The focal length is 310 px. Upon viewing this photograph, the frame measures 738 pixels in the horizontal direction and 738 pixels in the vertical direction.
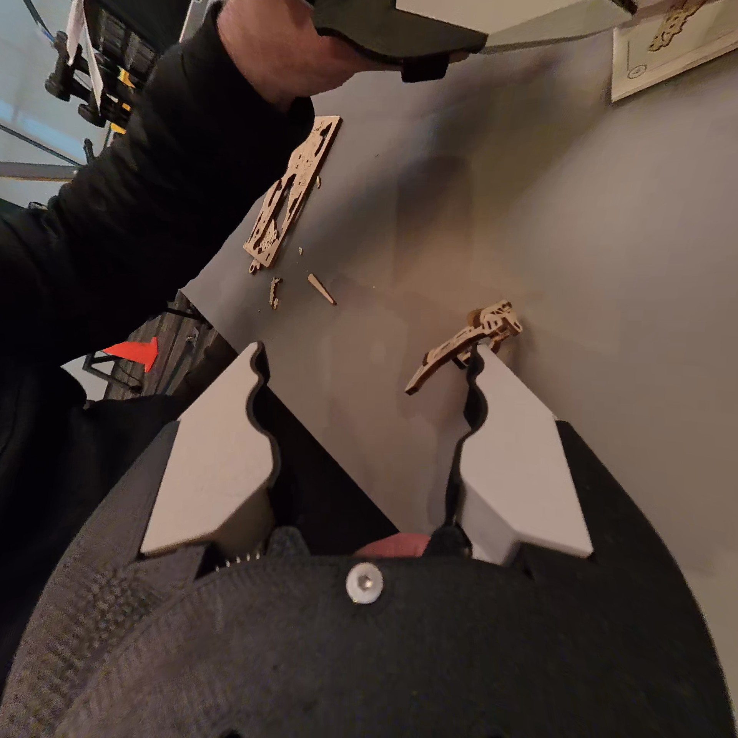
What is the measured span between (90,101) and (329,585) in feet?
4.874

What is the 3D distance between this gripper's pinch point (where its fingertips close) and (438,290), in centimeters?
6.6

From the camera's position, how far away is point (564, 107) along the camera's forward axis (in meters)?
0.159

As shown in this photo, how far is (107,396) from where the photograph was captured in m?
4.442

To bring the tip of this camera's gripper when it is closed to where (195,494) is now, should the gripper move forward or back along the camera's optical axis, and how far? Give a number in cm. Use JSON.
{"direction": "back", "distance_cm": 8.6}

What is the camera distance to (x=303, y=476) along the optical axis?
253 millimetres

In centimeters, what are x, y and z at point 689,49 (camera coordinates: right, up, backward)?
(13.1, 13.1, -12.7)

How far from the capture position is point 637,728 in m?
0.037

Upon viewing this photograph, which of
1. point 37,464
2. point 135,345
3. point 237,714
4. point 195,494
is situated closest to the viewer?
point 237,714

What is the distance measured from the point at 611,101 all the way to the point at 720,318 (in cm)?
11.2

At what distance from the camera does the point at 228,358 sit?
0.389m

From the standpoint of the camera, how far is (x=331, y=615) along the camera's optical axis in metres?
0.046

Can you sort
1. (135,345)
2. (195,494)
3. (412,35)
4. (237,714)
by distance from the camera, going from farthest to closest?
(135,345) > (412,35) > (195,494) > (237,714)

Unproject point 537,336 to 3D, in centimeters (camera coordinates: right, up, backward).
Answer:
(8.0, 1.6, -14.7)

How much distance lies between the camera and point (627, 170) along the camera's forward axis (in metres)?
0.135

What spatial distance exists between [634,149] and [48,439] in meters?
0.410

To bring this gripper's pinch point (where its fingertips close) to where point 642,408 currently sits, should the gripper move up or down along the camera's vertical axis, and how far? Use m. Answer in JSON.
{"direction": "down", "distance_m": 0.030}

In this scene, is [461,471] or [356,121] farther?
[356,121]

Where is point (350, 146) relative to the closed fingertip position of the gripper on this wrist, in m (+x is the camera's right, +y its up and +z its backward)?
(-0.018, 0.193, -0.137)

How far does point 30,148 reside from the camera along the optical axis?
3.332m

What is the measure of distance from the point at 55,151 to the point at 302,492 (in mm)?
5315

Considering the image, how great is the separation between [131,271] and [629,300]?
0.359 metres

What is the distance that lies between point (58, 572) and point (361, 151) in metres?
0.322

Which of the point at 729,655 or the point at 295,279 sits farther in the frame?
the point at 295,279

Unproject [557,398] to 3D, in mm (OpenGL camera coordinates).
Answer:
(83, -13, -137)

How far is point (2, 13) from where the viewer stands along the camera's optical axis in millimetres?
2940
